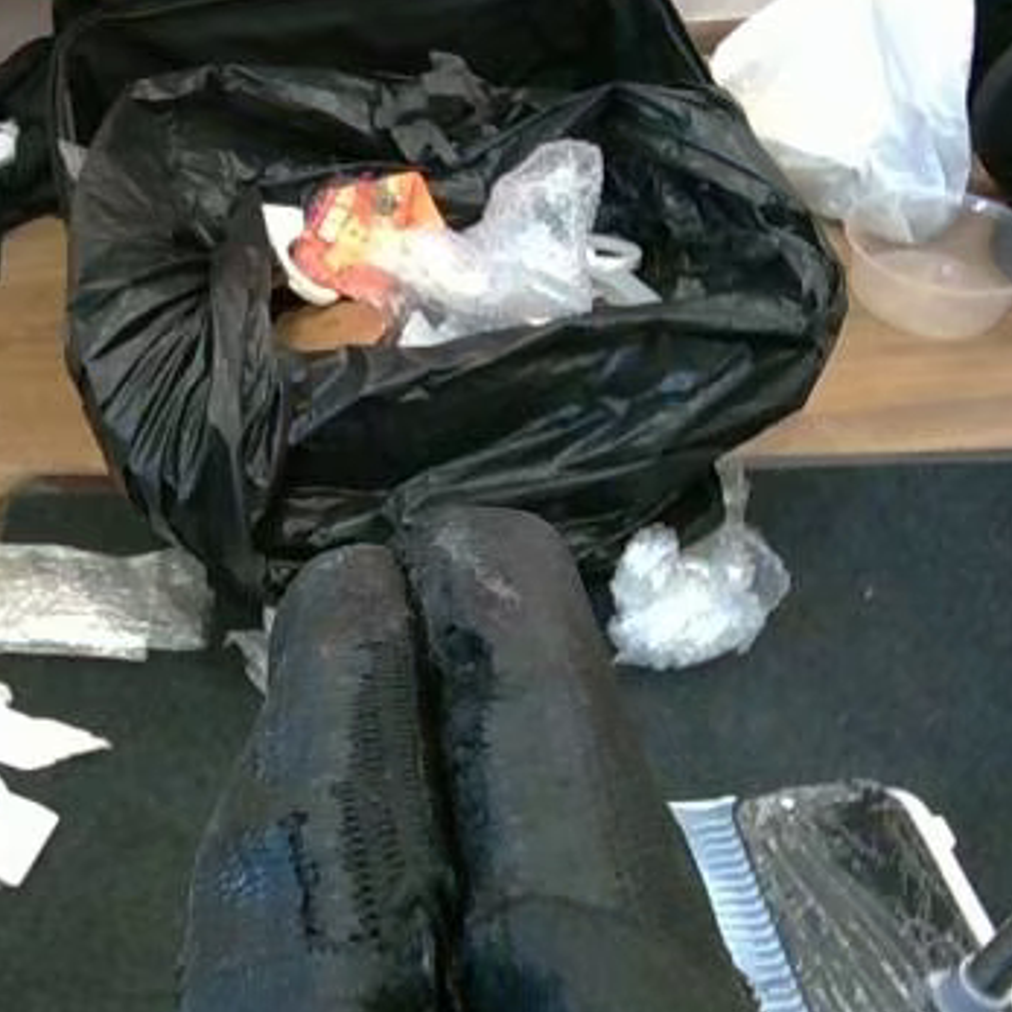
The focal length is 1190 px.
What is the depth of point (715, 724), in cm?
77.1
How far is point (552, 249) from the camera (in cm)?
76.4
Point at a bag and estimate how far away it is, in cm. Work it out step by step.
Position in the image: (266, 456)
Opposite edges: (68, 331), (829, 341)
Apparent size = √((829 - 68)² + (341 - 331)²) = 761 px
Physical size ≈ 48.9 cm
Distance from the camera = focal length × physical size / apparent size = 1190 × 48.9 / 761 = 76.5 cm
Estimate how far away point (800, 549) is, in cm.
87.6
